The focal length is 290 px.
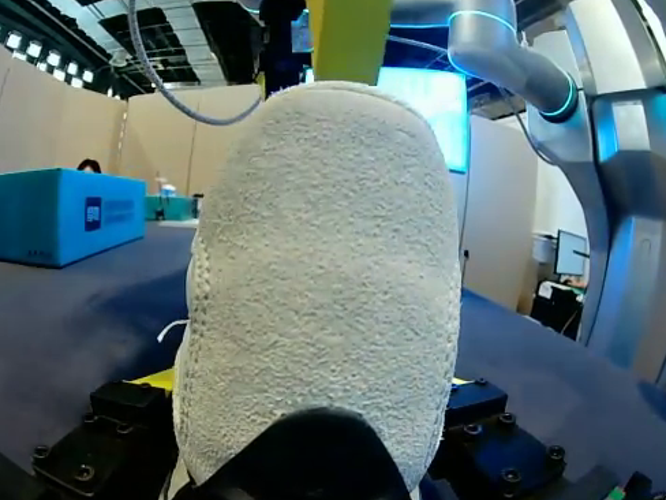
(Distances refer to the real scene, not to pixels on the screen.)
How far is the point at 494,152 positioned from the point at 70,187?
279.7cm

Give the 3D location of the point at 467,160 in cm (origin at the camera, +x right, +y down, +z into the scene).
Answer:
(79.7, -52.0, 150.9)

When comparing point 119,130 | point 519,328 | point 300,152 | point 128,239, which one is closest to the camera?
point 300,152

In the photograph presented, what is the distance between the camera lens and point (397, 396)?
4.4cm

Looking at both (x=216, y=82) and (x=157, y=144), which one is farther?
(x=216, y=82)

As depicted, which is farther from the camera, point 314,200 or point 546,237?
point 546,237

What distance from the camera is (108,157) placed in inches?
77.96

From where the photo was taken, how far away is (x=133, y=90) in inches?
159.48

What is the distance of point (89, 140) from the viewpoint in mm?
1723

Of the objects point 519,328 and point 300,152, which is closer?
point 300,152

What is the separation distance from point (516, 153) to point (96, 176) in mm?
2945

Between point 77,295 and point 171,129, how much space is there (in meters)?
2.46

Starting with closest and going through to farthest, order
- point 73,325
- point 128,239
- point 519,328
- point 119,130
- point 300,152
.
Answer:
point 300,152 < point 73,325 < point 519,328 < point 128,239 < point 119,130

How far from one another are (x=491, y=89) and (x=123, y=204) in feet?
12.53

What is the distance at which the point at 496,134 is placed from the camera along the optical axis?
219.6cm

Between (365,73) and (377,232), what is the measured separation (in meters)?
0.06

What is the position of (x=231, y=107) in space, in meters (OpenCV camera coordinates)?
(-0.815, -1.199, 2.088)

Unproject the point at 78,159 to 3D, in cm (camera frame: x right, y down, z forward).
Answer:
(-213.2, -81.0, 165.2)

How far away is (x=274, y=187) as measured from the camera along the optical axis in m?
0.04

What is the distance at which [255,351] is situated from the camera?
4.1cm

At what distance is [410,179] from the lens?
4.7 centimetres

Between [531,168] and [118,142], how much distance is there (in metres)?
3.98

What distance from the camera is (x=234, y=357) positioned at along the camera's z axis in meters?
0.04
